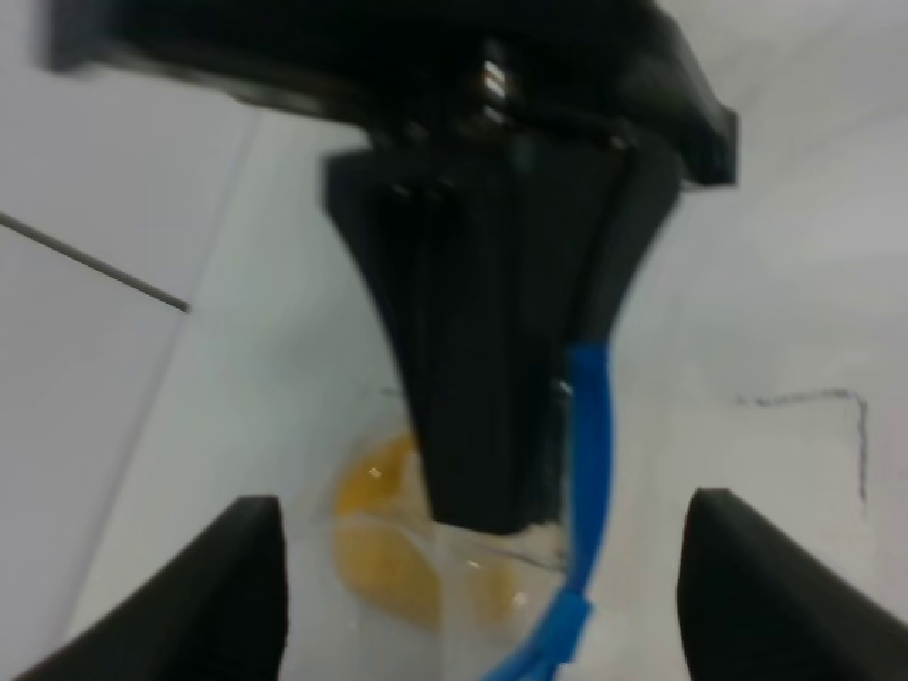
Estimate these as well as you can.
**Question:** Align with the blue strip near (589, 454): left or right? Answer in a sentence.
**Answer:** Relative to the gripper, the blue strip near (589, 454) is on the right.

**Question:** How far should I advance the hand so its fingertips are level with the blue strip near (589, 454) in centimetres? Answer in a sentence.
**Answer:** Only counting the approach direction, the blue strip near (589, 454) is forward of the fingertip plane by 4.6 centimetres.

